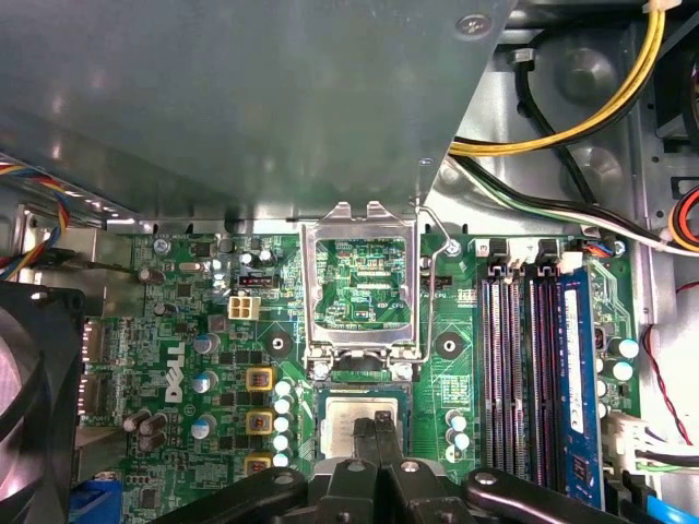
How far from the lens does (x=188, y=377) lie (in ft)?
0.629

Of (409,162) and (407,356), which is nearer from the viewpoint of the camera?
(409,162)

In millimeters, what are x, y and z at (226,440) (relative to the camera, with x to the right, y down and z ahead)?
(-54, 75, 187)

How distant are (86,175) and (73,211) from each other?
51 millimetres

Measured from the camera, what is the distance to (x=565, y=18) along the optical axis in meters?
0.209

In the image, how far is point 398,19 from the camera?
0.069 m

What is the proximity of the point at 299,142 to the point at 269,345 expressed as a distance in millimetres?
103

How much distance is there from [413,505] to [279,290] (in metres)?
0.121

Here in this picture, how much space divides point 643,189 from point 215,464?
9.05 inches

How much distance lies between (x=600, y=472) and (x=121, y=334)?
0.200m

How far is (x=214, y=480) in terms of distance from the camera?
0.185 m

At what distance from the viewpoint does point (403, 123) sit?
10.6 cm

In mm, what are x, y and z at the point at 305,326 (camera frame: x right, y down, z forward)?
(-19, 25, 180)

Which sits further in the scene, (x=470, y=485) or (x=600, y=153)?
(x=600, y=153)

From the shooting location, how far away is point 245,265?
18.9cm

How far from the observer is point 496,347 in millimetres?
184

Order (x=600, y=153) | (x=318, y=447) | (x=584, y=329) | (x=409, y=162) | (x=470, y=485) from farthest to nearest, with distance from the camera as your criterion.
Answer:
(x=600, y=153)
(x=318, y=447)
(x=584, y=329)
(x=409, y=162)
(x=470, y=485)

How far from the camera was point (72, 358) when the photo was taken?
0.462 feet

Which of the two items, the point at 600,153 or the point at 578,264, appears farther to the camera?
the point at 600,153

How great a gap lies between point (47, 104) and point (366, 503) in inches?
4.50

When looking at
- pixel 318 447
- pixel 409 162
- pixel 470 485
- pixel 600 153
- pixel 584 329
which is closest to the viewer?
pixel 470 485

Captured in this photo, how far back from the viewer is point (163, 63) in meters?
0.082

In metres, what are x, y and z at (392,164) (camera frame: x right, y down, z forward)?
(0.013, -0.032, 0.133)
